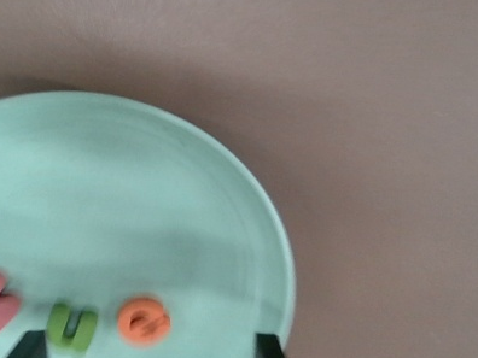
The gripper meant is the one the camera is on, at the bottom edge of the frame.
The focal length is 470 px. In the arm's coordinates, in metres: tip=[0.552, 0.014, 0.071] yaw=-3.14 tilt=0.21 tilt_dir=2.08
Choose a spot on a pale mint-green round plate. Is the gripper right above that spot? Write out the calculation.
Pale mint-green round plate: at (98, 198)
Spot straight below the gripper: (147, 260)
Offset right in the picture ≈ -0.022 m
Offset up in the picture ≈ 0.034 m
Picture right, in the arm's axes = (cos(yaw), sin(yaw)) = (cos(-3.14), sin(-3.14)) = (-1.000, -0.002)
Picture up, in the arm's axes = (-sin(yaw), cos(yaw)) = (0.002, -1.000)
Move = offset right × picture right + offset up × picture up = -0.022 × (-1.000, -0.002) + 0.034 × (0.002, -1.000) = (0.022, -0.034) m
New position = tip + move = (0.552, 0.014) + (0.022, -0.034) = (0.574, -0.020) m
Length of the move = √(0.022² + (-0.034)²) = 0.040 m
Lined up (within 0.02 m)? 0.040 ≥ 0.02, so no
